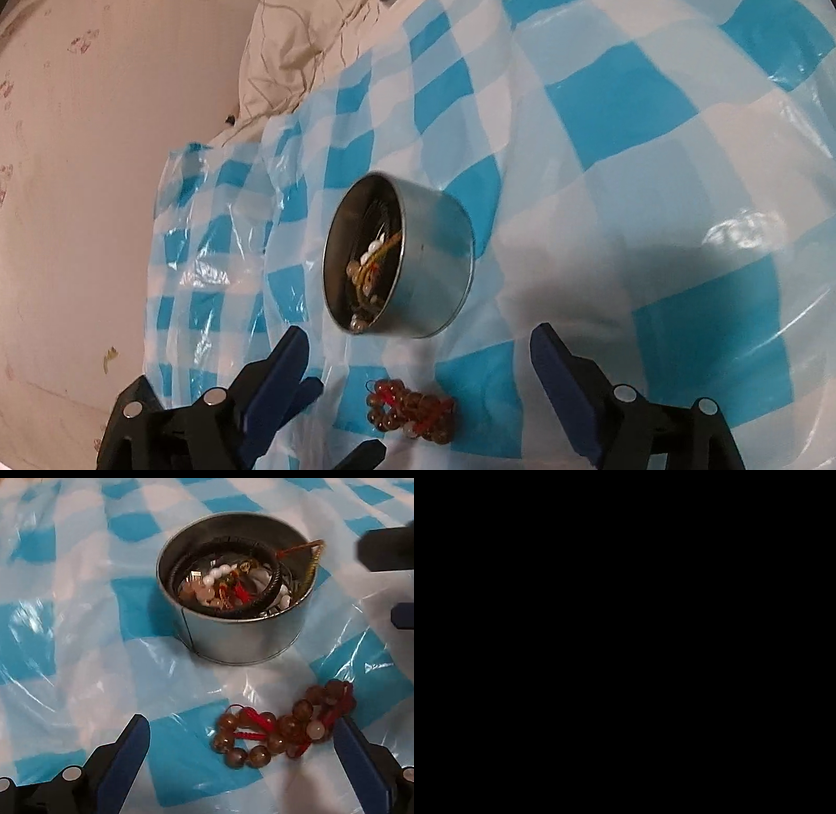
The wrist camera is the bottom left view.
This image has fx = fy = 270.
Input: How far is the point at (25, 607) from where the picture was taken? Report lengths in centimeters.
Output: around 16.9 cm
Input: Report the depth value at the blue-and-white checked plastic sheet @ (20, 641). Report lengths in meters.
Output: around 0.163 m
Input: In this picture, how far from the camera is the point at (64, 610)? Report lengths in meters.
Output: around 0.178 m
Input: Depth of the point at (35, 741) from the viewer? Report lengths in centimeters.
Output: around 14.9 cm
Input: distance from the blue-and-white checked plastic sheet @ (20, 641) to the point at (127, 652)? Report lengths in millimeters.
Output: around 83 mm
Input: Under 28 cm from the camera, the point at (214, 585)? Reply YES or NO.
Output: YES
